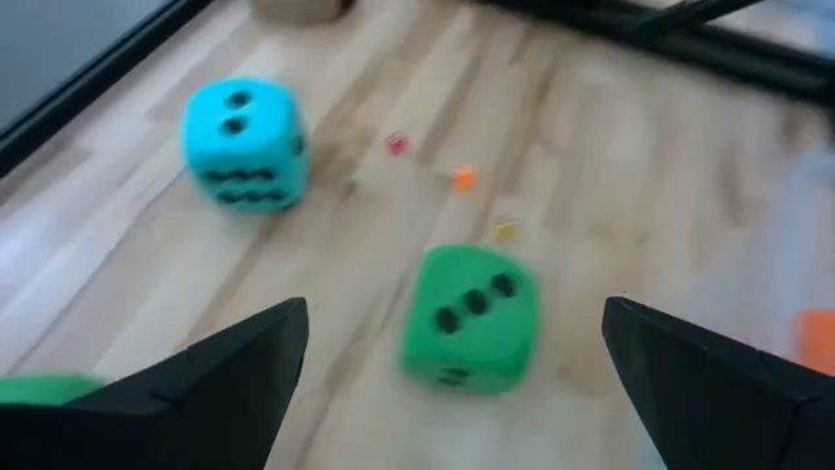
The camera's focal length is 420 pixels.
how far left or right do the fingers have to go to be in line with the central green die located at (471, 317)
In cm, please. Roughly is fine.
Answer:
Right: 2 centimetres
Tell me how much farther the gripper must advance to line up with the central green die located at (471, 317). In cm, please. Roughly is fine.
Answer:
12 centimetres
